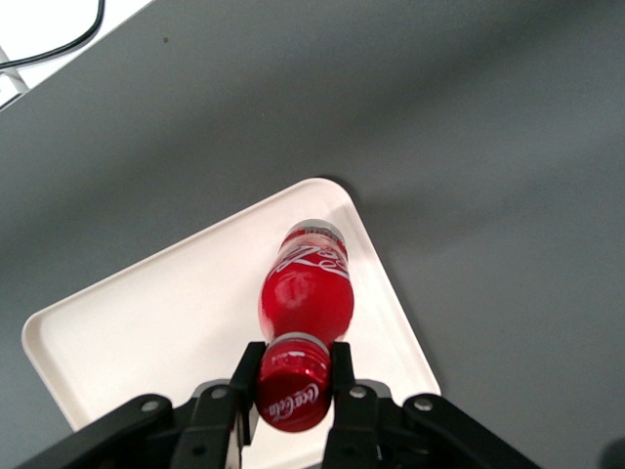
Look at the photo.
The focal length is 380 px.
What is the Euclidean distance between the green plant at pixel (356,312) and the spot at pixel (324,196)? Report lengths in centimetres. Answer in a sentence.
I'd need a view that shows the green plant, and this one doesn't.
Please report how much more distance separates the camera from the spot at pixel (418,368) than from the coke bottle at pixel (305,294). Report lengths in centimetres. Tell me briefly.
About 19.4 centimetres further away.
Give a pixel on a red cap, and its distance along the optical axis in centimetres.
(291,392), 12.1 centimetres
